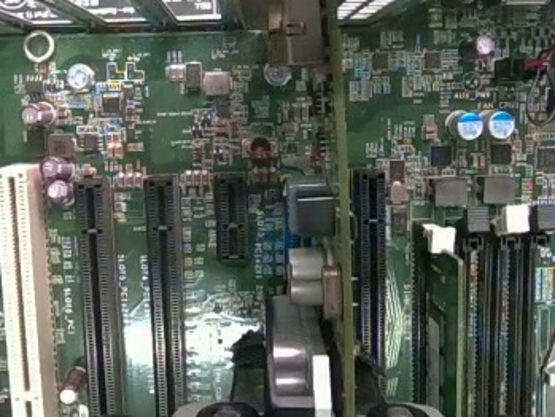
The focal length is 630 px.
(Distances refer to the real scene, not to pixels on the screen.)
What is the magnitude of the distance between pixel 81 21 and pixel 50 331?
9.2cm

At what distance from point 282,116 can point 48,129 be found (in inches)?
2.74

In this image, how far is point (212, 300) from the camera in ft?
0.638

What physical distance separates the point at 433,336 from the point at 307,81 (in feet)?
0.274

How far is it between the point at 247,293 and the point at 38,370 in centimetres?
6.4

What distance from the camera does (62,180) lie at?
179 millimetres

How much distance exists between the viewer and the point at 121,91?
18.3cm

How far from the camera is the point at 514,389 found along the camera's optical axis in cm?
20.1

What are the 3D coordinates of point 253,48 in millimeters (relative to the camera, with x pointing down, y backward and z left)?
(-47, -183, 7)

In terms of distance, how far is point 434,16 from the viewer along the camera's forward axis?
18.4cm

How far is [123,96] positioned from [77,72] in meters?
0.015

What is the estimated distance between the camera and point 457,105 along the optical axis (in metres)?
0.189

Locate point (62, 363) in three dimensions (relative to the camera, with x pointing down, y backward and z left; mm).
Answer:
(47, -194, 66)

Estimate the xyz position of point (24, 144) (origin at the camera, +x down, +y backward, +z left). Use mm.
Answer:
(-19, -183, 75)

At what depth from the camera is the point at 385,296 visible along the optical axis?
197mm

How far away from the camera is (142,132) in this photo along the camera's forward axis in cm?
18.5

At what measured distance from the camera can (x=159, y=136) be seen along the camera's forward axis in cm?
18.5

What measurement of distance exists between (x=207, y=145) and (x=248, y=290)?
46mm
